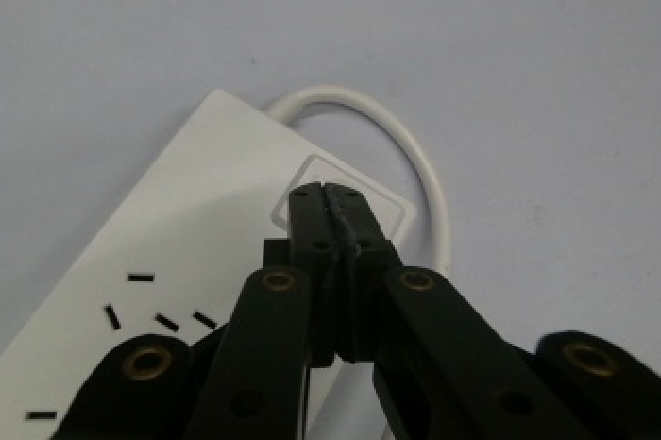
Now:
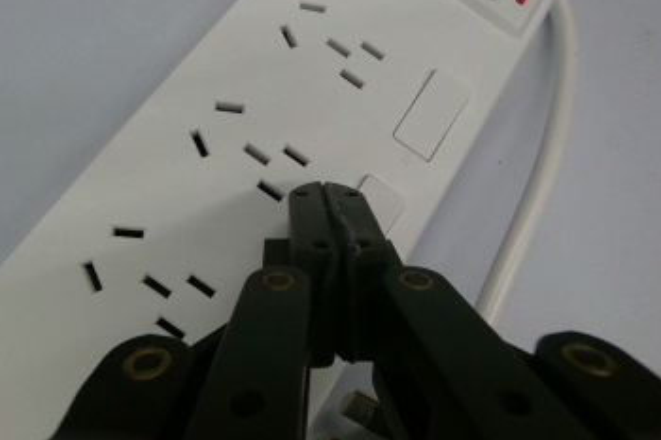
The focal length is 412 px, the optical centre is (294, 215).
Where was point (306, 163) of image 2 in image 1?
out of view
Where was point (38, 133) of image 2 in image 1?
out of view
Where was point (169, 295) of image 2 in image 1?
moved
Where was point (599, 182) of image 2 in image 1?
hidden
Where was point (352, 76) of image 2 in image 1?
hidden
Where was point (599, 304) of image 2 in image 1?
out of view
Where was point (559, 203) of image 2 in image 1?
hidden
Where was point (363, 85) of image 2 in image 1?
hidden
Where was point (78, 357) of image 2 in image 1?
out of view
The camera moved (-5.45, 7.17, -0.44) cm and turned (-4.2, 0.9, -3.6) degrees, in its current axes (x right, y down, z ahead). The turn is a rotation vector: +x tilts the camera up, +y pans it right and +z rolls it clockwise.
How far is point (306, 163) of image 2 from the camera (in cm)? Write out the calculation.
In image 1: out of view, so can't triangulate
Depth by eye ≈ 11.7 cm
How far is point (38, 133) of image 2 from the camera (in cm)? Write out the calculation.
In image 1: out of view, so can't triangulate
Depth by eye ≈ 13.0 cm
